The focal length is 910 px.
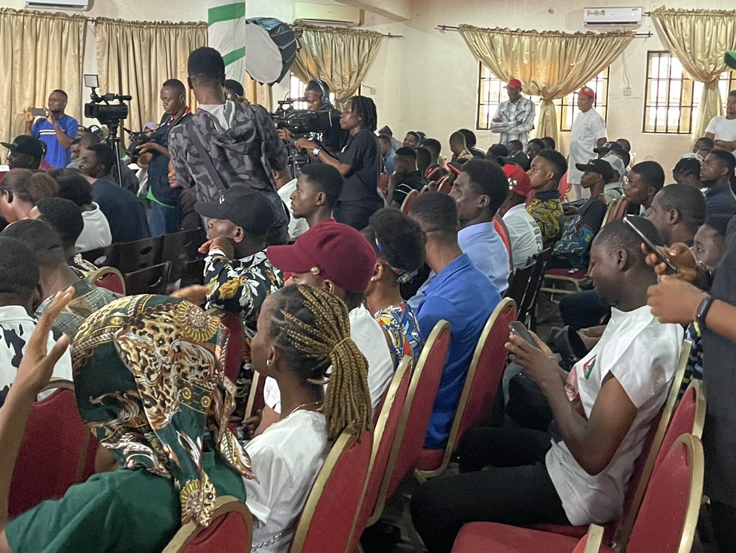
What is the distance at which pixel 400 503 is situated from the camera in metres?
3.08

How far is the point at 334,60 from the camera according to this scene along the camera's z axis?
13.8 m

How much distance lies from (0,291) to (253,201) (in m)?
1.01

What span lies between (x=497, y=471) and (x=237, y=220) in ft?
3.81

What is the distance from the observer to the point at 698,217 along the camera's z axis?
3926mm

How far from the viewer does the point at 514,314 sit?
283cm

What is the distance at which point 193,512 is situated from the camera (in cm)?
121

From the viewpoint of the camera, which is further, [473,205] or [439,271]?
[473,205]

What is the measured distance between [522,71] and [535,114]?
2.48ft

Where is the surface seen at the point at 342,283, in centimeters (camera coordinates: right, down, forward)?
(-7, 2, 236)

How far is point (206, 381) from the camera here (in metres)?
1.32

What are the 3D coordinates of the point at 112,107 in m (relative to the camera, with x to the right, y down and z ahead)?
(-1.77, -1.17, 6.20)

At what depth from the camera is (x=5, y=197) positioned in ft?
12.3

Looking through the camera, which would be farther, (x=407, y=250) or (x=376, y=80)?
(x=376, y=80)

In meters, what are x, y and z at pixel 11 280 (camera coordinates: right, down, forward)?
(-0.82, 0.01, 2.08)

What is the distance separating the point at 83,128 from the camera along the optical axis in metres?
10.4

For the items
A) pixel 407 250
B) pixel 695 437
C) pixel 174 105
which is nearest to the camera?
pixel 695 437

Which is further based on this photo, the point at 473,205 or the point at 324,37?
the point at 324,37

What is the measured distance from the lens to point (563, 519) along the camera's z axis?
2.19 metres

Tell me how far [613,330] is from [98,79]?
10.5 m

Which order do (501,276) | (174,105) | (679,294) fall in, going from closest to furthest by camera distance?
1. (679,294)
2. (501,276)
3. (174,105)

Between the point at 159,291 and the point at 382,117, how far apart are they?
1169 centimetres

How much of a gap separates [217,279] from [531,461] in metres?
1.05
